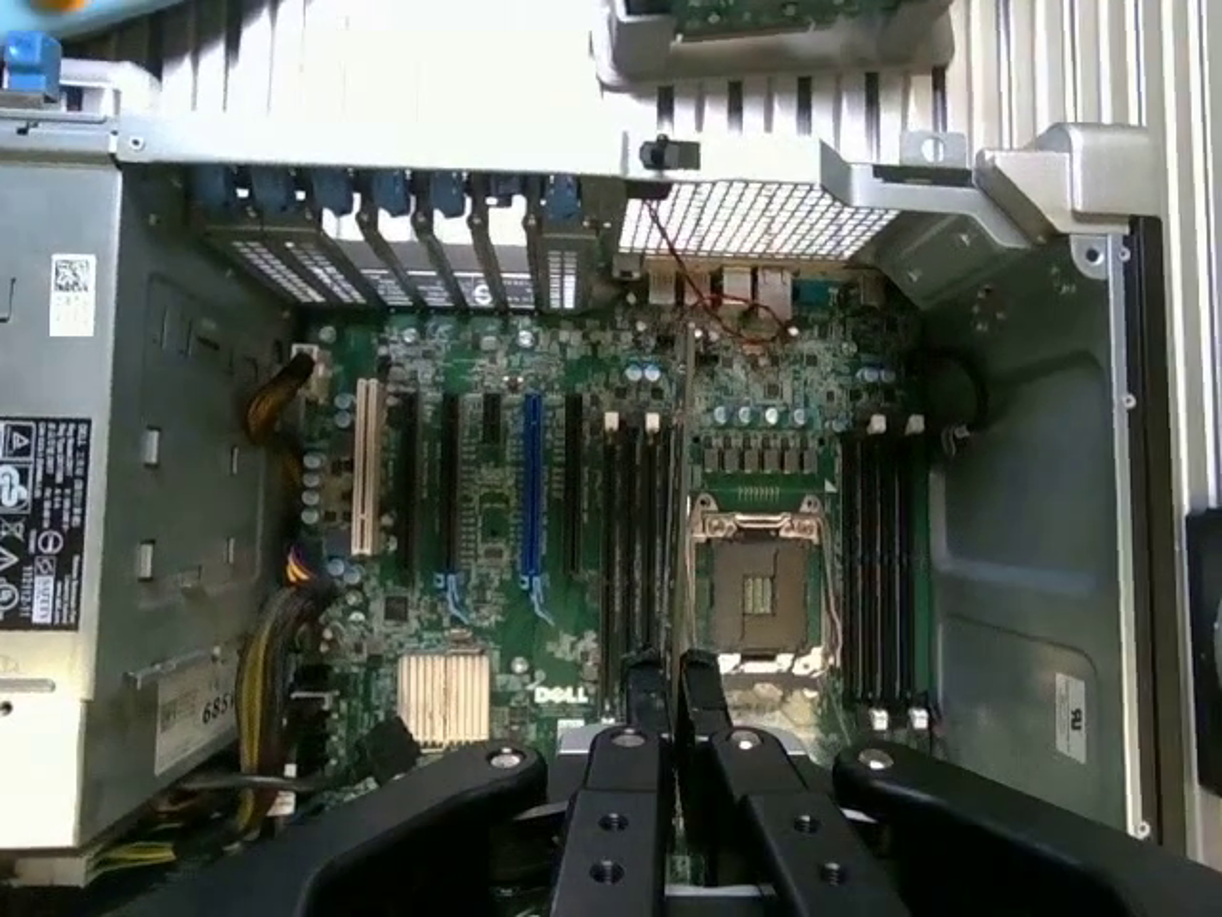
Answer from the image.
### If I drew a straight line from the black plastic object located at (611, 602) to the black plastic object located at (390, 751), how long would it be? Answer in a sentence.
The distance is about 0.124m.

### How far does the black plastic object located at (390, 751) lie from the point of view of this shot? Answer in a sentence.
The camera is 0.320m from the black plastic object located at (390, 751).

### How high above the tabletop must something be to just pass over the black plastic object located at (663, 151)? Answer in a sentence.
It reaches 0.157m.

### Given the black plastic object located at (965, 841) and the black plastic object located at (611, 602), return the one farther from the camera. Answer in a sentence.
It's the black plastic object located at (611, 602).

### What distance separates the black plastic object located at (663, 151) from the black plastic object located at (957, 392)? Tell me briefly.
0.205m or so.

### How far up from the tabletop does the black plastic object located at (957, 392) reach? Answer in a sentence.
It stands 0.058m high.

